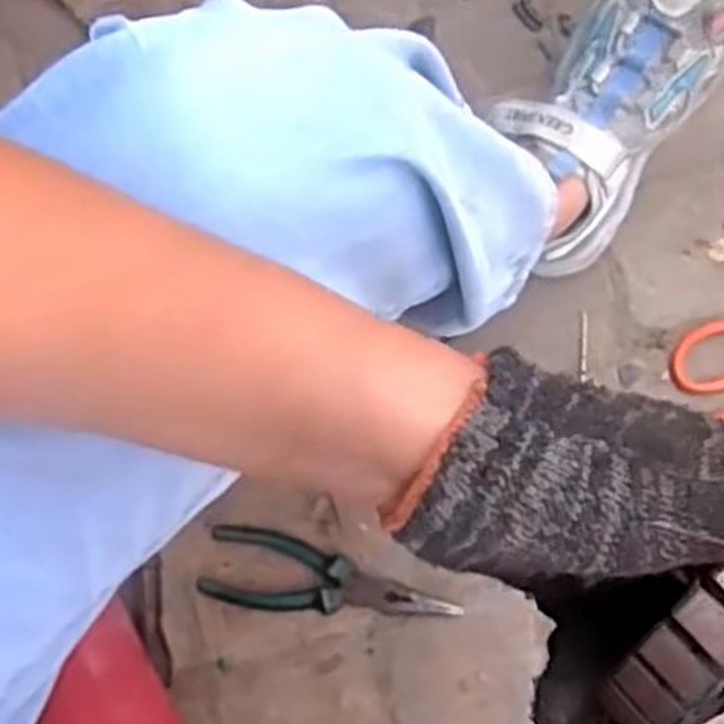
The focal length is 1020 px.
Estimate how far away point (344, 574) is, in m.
0.735
